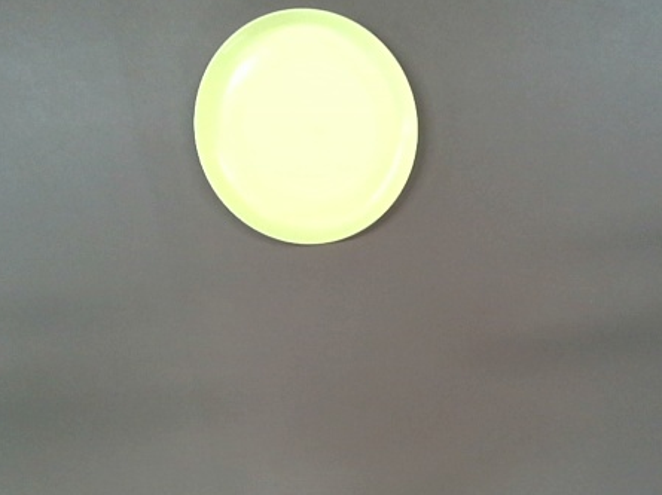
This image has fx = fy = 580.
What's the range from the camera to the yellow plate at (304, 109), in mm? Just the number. 479
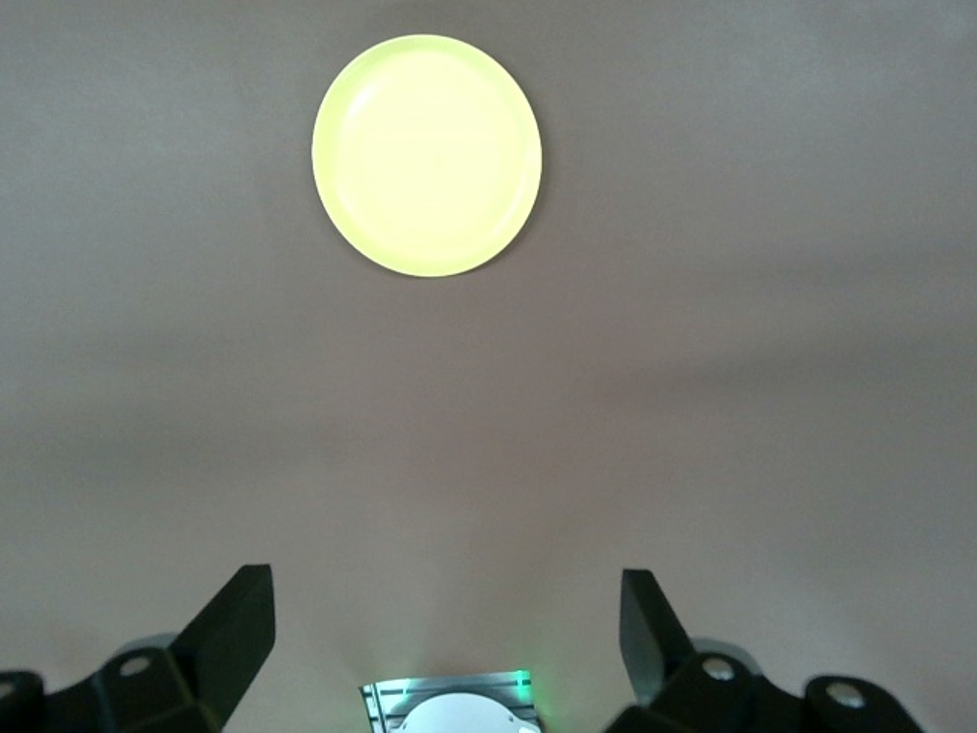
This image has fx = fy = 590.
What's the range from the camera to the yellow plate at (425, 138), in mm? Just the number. 479
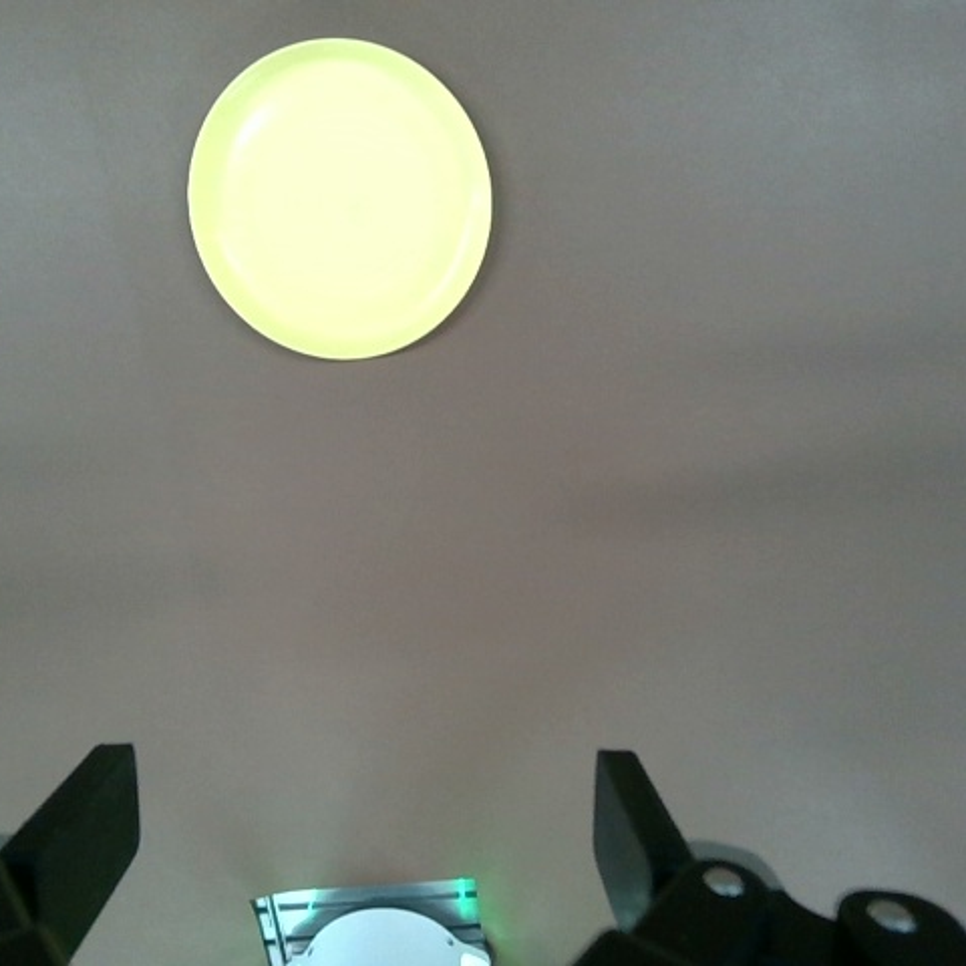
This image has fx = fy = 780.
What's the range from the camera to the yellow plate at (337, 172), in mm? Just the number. 477
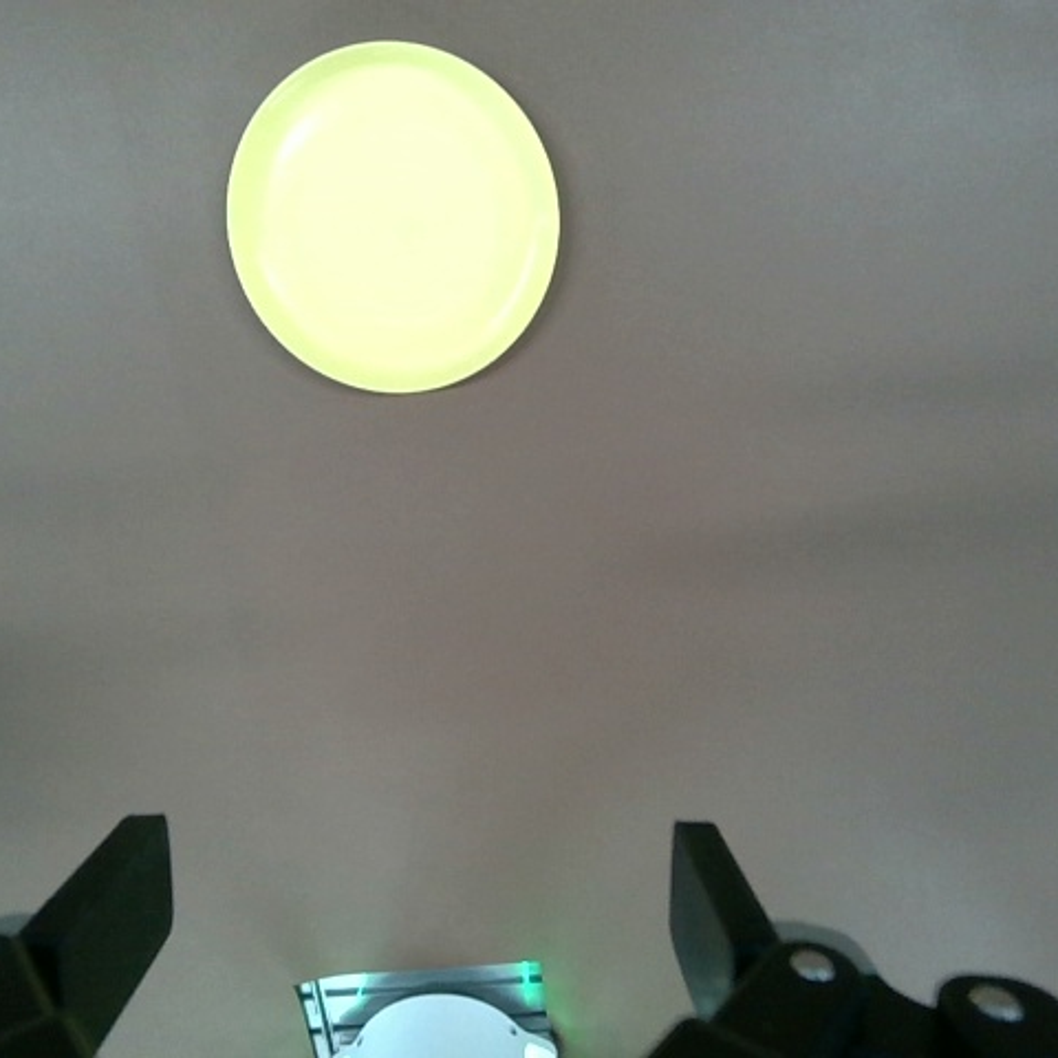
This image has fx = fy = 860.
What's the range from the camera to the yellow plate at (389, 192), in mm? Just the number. 477
